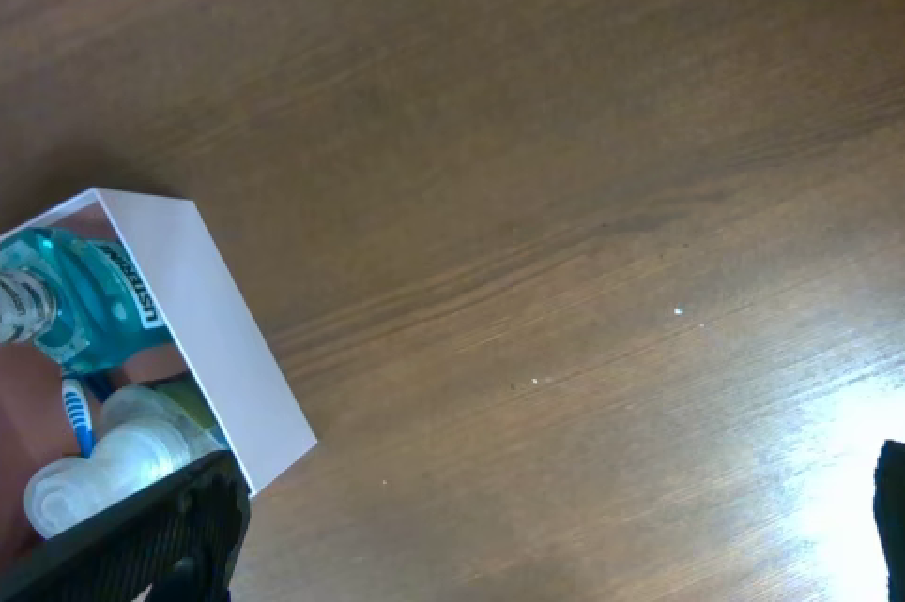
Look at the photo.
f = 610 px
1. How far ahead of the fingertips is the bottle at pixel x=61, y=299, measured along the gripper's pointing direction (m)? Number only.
0.178
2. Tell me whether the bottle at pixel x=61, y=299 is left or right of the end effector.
left
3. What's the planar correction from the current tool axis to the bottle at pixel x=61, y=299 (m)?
left: 0.225, then down: 0.062
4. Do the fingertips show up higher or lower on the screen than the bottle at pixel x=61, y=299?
lower
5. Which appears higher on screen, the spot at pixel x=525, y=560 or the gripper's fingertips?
the gripper's fingertips
